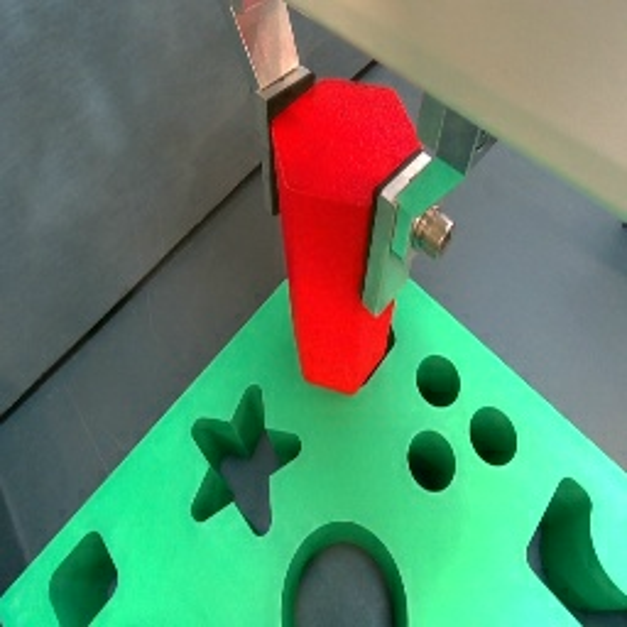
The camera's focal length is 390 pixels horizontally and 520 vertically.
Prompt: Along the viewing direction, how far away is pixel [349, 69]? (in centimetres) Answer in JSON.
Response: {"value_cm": 37.8}

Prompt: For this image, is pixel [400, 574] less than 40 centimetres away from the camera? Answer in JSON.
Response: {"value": true}

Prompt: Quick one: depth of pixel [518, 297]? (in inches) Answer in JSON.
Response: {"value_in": 10.7}

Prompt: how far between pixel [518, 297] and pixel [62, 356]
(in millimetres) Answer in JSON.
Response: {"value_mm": 329}

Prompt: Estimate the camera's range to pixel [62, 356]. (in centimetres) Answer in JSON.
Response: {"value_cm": 27.6}

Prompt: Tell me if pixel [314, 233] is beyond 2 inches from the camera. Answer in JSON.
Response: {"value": true}

